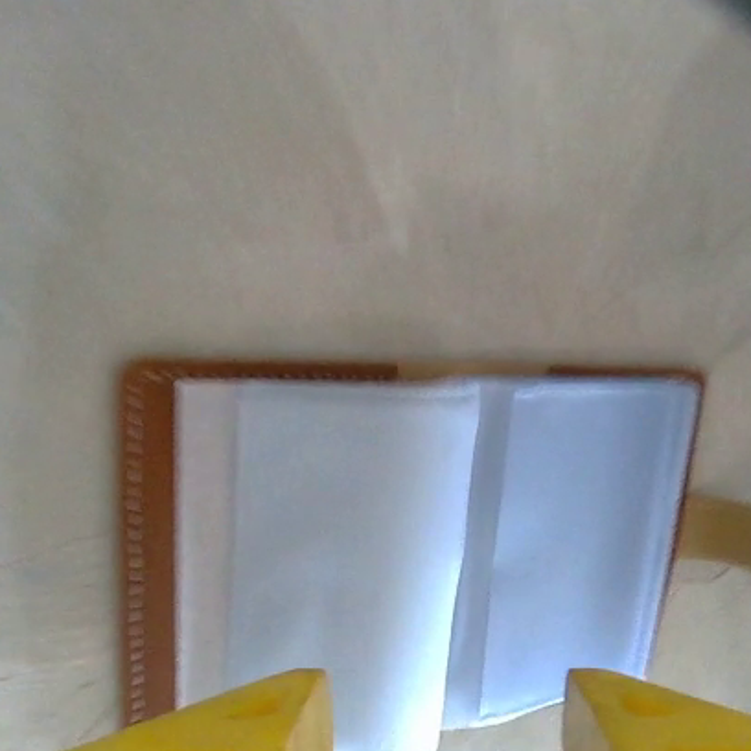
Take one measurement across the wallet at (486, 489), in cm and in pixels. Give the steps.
True size ≈ 9.9 cm
Edges: (484, 723), (488, 363)
Apparent size = √((488 - 484)² + (723 - 363)²) = 360 px
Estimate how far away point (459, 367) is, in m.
0.176
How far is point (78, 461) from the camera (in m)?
0.139
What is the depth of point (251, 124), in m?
0.140
